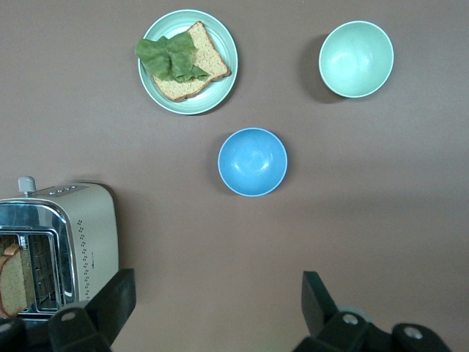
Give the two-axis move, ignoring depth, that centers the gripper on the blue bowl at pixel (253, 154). Translate 0.044 m to the right and 0.076 m up.
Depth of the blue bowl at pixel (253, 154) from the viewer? Maybe 0.596 m.
